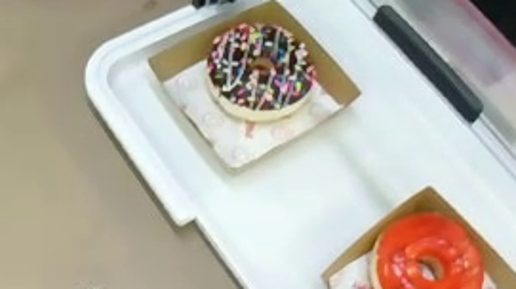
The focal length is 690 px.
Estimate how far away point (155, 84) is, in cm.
59.0
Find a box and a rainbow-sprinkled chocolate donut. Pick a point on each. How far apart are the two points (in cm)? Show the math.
Box: at (427, 202), depth ≈ 55.7 cm
Rainbow-sprinkled chocolate donut: at (261, 73), depth ≈ 58.7 cm
Difference in the image plane ≈ 17.4 cm
Depth difference = 58.7 − 55.7 = 3.0 cm
Distance = √(difference in the image plane² + depth difference²) = √(17.4² + 3.0²) = 17.7 cm
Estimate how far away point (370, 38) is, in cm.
67.1
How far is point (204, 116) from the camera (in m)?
0.574
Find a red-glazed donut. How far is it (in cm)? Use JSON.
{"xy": [427, 272], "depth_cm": 52.4}
